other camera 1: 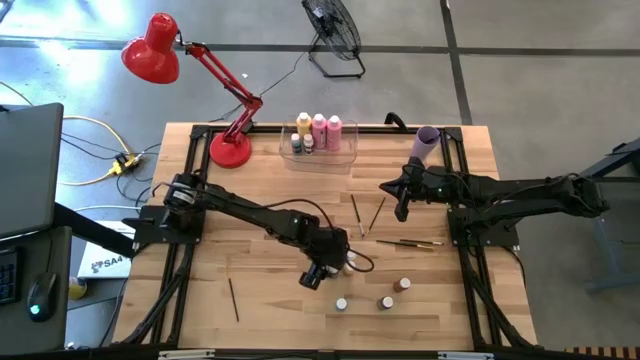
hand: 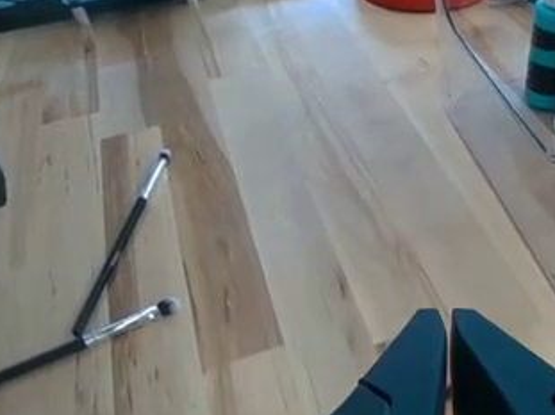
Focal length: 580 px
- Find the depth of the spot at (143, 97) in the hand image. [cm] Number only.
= 51.3
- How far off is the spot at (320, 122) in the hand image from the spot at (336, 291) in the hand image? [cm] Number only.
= 16.4
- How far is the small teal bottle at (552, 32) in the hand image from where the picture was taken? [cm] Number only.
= 36.7
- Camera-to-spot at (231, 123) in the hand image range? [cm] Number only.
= 46.4
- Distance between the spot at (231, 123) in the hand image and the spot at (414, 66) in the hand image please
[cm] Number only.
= 16.1
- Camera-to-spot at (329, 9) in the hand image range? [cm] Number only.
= 57.8
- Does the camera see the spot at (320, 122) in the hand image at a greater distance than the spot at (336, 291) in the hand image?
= Yes.
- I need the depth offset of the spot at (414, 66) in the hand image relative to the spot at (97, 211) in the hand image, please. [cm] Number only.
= 6.4
